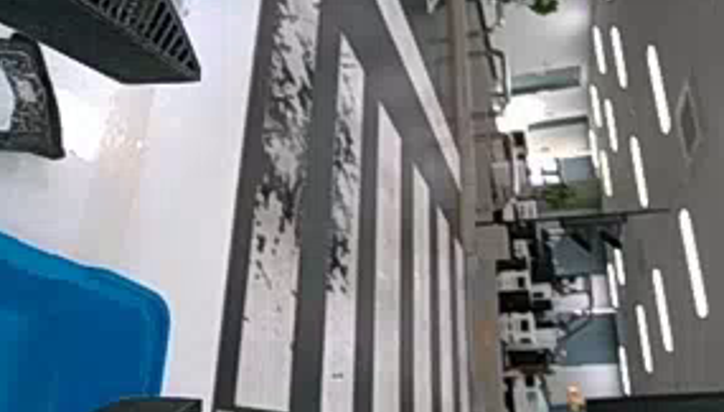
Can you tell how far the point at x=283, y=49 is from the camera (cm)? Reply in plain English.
Along the camera's viewing axis, the point at x=283, y=49 is 267cm out.

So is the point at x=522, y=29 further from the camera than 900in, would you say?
Nope.

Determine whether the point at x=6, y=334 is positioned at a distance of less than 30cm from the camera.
Nope.

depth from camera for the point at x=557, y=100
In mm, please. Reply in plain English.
Relative to the camera, the point at x=557, y=100 sits at a depth of 9561mm.

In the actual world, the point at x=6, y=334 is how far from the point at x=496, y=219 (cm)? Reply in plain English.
The distance of the point at x=6, y=334 from the point at x=496, y=219 is about 763cm.

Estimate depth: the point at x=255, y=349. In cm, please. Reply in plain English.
The camera is separated from the point at x=255, y=349 by 210cm.

